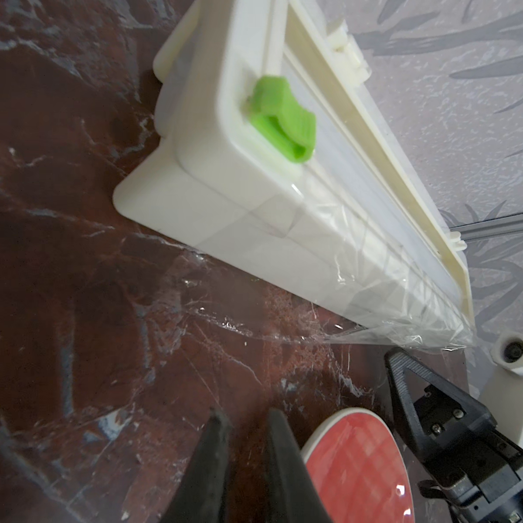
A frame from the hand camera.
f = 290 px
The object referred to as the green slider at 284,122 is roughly 0.8 inches long.
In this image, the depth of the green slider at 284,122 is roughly 2.9 inches.
